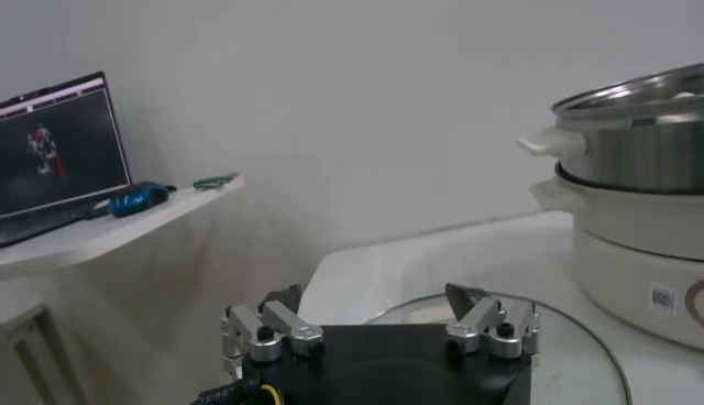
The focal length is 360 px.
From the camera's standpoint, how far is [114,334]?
3.188 ft

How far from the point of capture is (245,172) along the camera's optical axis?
77.2 centimetres

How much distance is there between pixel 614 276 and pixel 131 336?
1088mm

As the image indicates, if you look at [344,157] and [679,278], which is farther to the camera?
[344,157]

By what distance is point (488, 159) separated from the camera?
680 millimetres

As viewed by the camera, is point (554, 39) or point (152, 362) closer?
point (554, 39)

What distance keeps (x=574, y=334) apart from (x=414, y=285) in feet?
0.734

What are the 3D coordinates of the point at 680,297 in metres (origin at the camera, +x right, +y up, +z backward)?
(0.274, -0.077, -0.302)

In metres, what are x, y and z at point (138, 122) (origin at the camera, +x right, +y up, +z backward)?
(-0.476, 0.182, -0.784)

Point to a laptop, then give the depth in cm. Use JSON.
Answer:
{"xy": [55, 143], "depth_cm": 72.8}

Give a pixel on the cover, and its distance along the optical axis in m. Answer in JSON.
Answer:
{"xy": [572, 353], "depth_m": 0.342}

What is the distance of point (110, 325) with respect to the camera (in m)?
0.966

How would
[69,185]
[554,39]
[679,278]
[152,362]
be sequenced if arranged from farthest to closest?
[152,362], [69,185], [554,39], [679,278]

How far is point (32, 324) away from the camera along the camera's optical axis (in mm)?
980

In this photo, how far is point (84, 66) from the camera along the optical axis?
2.528 feet

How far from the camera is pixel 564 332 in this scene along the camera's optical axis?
369 mm

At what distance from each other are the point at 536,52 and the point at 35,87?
1.048 meters

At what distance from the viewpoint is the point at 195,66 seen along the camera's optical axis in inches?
28.61

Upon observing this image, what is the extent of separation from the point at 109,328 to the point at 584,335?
1.103 metres
